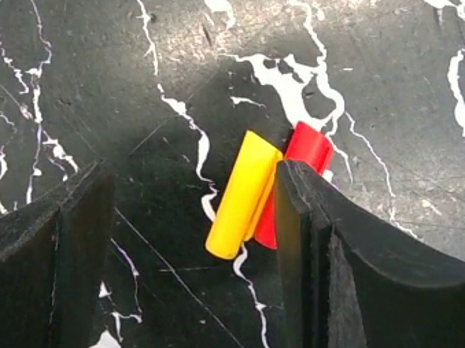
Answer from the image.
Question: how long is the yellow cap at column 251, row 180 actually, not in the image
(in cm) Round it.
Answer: 4cm

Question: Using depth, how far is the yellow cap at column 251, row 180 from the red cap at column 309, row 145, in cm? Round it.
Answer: 2cm

